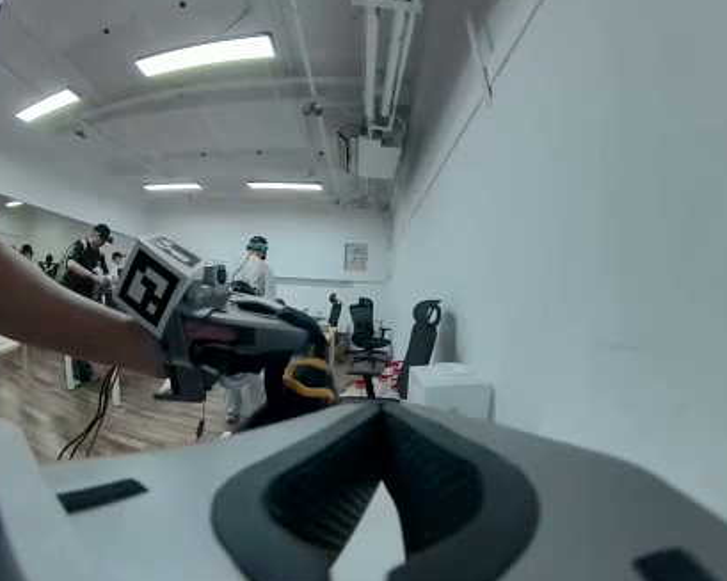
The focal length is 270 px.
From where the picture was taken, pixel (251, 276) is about 2.19 m away.
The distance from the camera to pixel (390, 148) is 2.67 m.
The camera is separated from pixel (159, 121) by 2.87 m.
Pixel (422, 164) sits 2.43 m from the camera.
